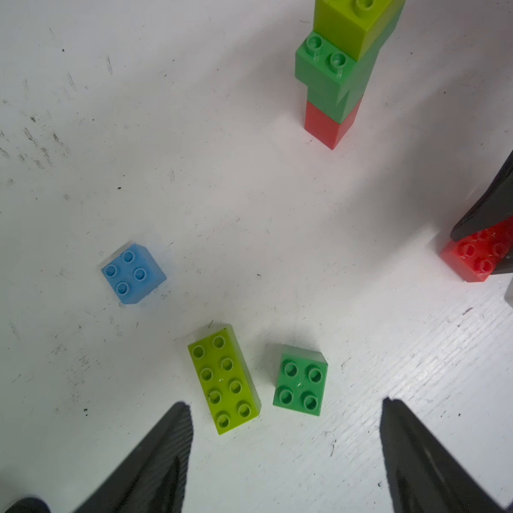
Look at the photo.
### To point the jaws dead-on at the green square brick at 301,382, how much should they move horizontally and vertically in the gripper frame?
The gripper should go 0.7 centimetres to the right and 7.0 centimetres down.

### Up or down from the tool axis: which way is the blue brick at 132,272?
In the end effector's frame, pointing straight at the blue brick at 132,272 requires the gripper to move down.

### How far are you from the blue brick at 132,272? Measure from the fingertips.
Around 17.7 centimetres, I'd say.

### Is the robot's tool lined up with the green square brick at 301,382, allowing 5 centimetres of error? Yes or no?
no

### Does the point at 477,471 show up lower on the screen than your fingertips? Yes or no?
Yes.

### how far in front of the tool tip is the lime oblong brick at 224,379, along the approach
8.6 centimetres along the approach axis.

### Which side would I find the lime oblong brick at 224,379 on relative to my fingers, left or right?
The answer is left.

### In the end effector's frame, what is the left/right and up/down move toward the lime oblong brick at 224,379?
The alignment correction needed for the lime oblong brick at 224,379 in gripper coordinates is 4.8 centimetres to the left and 8.3 centimetres down.

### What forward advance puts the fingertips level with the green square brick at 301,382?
I'd say 7.1 centimetres.

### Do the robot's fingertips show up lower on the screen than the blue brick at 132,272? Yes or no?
Yes.

